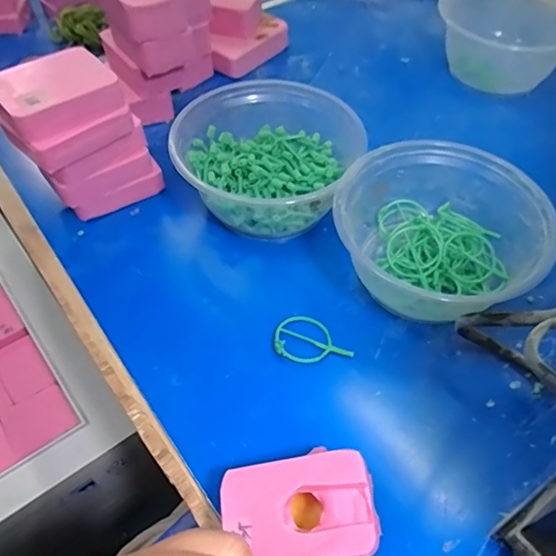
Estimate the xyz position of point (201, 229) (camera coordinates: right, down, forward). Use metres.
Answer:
(-0.059, -0.037, 0.398)

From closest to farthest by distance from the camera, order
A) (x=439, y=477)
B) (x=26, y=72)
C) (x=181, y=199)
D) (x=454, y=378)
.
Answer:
1. (x=439, y=477)
2. (x=454, y=378)
3. (x=26, y=72)
4. (x=181, y=199)

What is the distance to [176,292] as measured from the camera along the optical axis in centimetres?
35.5

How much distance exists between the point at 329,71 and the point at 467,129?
0.503 feet

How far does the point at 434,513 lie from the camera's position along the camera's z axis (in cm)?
25.7

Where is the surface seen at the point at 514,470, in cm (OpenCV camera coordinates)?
(13.2, 10.7, 27.0)

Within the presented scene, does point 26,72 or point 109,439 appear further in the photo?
point 109,439

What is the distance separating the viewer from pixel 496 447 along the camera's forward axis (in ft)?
0.917

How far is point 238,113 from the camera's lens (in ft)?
1.296

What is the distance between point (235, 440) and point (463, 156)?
240mm

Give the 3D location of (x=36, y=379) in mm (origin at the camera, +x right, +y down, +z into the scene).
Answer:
(-239, 101, 506)

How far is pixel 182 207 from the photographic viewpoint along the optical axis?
16.27 inches

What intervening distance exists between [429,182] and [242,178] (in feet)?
0.443

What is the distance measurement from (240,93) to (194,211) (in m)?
0.098

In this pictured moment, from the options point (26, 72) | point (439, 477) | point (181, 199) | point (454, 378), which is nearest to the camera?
point (439, 477)

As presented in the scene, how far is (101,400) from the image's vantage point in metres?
0.460

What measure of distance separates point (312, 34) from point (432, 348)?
1.313 feet

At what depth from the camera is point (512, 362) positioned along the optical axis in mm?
311

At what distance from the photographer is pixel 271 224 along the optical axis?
36.3 cm

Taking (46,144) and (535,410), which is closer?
(535,410)

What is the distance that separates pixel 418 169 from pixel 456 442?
0.187m

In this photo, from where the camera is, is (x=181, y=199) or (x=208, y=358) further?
(x=181, y=199)

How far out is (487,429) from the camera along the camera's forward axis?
0.940 ft
